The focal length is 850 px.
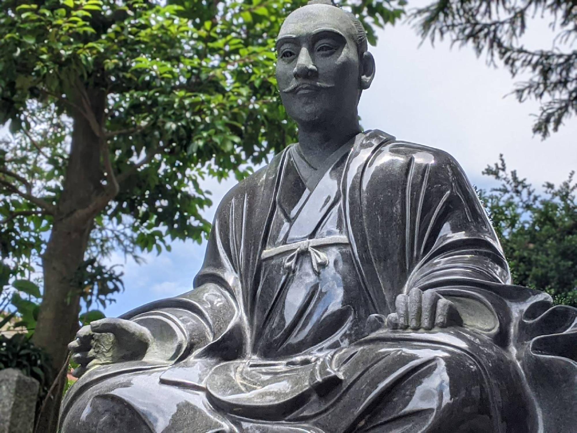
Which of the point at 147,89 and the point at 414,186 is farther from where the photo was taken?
the point at 147,89

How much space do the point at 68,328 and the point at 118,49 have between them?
101 inches

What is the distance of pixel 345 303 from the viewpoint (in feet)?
11.2

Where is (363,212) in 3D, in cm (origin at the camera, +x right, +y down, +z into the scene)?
(31, -2, 357)

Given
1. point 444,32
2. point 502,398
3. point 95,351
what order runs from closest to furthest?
point 502,398 < point 95,351 < point 444,32

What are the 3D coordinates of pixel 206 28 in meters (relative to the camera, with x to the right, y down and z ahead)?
(-0.74, -1.71, 7.73)

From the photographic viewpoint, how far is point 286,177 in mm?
3906

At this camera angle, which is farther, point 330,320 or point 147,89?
point 147,89

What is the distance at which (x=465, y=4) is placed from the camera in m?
10.6

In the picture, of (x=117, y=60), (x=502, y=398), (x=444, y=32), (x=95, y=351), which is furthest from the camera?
(x=444, y=32)

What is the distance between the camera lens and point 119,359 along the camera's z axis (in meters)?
3.39

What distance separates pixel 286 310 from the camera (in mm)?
3510

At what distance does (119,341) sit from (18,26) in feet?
15.2

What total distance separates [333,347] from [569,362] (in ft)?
2.89

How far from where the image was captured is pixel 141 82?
7559 millimetres

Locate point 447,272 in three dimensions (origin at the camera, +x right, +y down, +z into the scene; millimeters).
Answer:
(607, 212, 3248)

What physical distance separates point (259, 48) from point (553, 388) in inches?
204

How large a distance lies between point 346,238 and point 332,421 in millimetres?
943

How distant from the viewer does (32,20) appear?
7.43m

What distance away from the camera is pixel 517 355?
3.07 metres

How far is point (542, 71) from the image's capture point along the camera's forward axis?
1041cm

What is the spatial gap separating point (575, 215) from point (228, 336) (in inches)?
256
